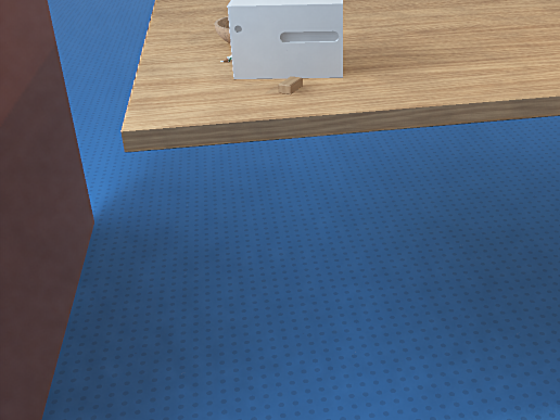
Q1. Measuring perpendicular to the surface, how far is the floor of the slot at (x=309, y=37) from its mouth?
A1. 0.4 centimeters

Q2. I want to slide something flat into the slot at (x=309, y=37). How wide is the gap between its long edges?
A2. 1.5 centimeters

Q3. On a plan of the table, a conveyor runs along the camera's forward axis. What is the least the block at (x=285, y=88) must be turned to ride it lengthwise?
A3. 30 degrees

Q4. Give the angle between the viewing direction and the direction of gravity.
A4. 60 degrees

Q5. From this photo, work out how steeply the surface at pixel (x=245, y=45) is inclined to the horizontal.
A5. 90 degrees

